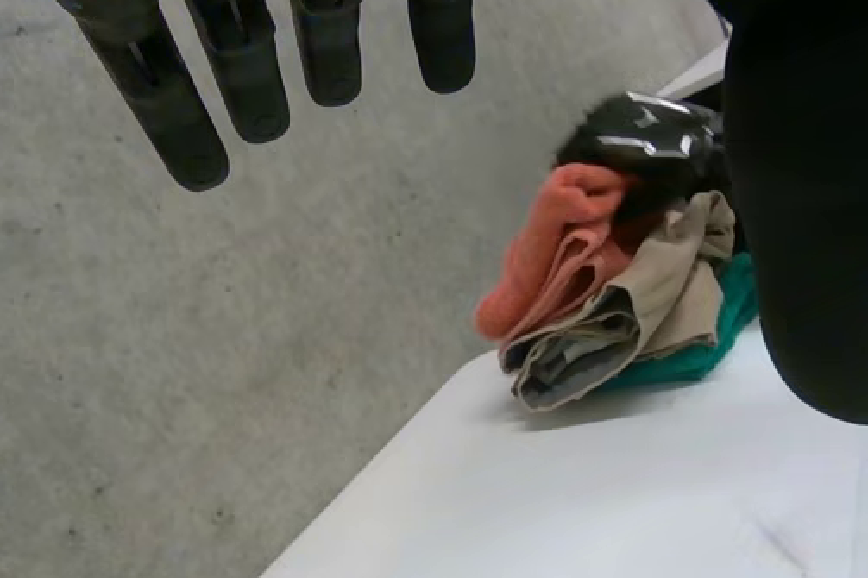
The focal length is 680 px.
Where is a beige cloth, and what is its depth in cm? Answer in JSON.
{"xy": [653, 311], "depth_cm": 53.9}
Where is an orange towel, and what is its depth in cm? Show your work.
Position in the image: (568, 251)
Endpoints: (531, 330), (618, 173)
Apparent span = √((618 − 531)² + (330 − 173)²) = 179 px
Physical span ≈ 15.8 cm
Depth = focal length × physical span ÷ apparent span = 680 × 15.8 ÷ 179 = 60.0 cm
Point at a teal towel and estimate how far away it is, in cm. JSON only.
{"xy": [687, 366], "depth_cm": 58.5}
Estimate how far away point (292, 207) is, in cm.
82.2
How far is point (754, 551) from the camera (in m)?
0.382
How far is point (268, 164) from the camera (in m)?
0.810
